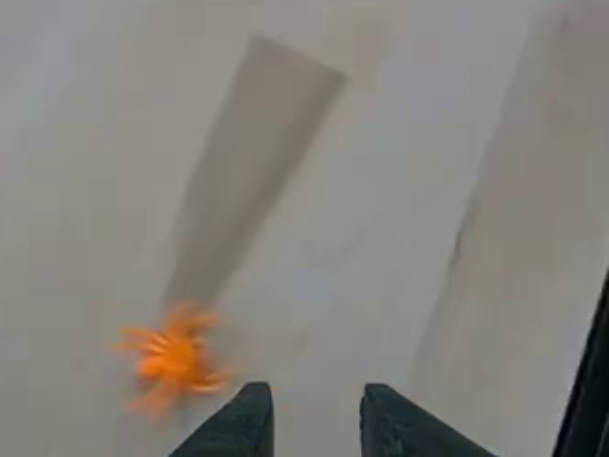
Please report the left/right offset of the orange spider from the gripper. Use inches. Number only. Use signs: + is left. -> 1.5
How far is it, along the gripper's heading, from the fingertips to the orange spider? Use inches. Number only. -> 2.2
